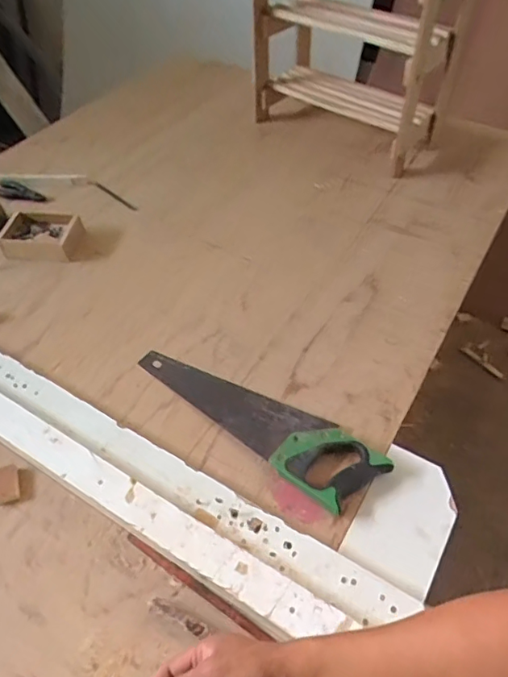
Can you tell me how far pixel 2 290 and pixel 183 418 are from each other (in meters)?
0.475

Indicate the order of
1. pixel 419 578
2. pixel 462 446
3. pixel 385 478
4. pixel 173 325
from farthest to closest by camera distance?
pixel 462 446 > pixel 173 325 > pixel 385 478 > pixel 419 578

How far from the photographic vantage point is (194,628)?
61.2 centimetres

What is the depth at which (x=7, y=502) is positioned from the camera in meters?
0.728

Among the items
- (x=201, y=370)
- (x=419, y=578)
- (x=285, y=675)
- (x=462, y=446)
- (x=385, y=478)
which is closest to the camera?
(x=285, y=675)

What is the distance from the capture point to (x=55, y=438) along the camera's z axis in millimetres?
759

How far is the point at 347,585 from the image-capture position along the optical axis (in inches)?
25.14

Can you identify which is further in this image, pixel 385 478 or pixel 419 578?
pixel 385 478

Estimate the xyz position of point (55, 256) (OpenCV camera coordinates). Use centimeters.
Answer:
(-41.3, -17.0, 107.0)

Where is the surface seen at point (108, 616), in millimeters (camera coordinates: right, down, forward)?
(-180, 343, 637)

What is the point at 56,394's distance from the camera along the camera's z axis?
2.755 ft

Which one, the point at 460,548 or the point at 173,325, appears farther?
the point at 460,548

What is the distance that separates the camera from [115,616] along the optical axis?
0.636 metres

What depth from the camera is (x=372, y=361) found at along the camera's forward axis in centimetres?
89.8

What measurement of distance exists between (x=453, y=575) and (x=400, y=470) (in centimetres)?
63.7

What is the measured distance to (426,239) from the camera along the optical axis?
1104 millimetres

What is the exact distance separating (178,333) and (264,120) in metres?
0.842

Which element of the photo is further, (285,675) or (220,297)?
(220,297)

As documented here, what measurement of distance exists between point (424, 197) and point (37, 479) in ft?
3.243

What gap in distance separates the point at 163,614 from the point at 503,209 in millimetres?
1081

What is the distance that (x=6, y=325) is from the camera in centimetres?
96.1

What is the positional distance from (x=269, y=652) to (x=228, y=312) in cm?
62.1

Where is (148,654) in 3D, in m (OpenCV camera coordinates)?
(-0.124, 0.372, 0.608)
